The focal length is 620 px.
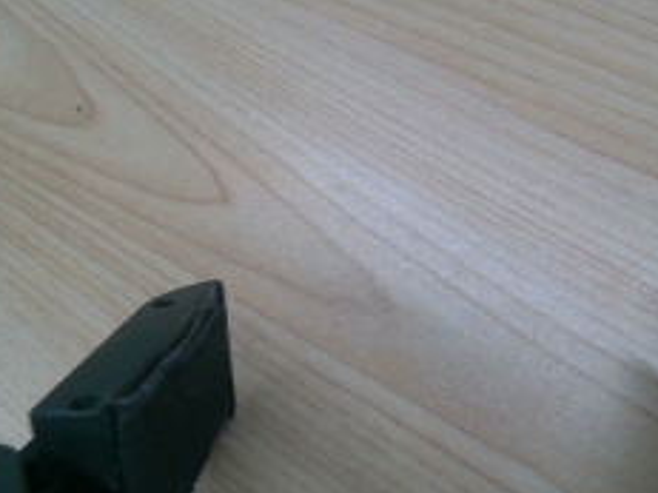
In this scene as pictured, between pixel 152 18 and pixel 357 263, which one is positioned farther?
pixel 152 18

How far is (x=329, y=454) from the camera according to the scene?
0.327ft

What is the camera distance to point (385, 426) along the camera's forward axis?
101 millimetres

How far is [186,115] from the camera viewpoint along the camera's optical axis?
142 millimetres

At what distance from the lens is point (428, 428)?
100 mm

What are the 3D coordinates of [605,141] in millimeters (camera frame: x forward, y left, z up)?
(127, -59, 23)

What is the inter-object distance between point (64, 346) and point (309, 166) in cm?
5.7

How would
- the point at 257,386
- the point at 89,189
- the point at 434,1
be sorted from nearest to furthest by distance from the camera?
the point at 257,386 → the point at 89,189 → the point at 434,1

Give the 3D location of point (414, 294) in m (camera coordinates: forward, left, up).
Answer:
(0.113, -0.016, -0.009)

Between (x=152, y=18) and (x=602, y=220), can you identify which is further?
(x=152, y=18)

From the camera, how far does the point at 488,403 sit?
0.330 ft

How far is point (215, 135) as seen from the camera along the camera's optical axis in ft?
0.452

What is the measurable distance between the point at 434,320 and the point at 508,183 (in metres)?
0.034

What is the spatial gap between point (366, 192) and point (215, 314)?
0.051 meters

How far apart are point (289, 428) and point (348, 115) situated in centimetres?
6.9

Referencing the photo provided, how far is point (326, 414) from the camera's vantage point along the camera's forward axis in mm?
103

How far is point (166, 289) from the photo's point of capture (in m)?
0.119

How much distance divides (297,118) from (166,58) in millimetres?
37

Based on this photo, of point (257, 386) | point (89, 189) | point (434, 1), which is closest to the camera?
point (257, 386)

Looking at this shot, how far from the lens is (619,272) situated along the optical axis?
0.111 meters

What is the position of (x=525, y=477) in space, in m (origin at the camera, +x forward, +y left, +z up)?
(0.094, -0.031, -0.037)

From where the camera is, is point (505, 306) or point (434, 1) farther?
point (434, 1)
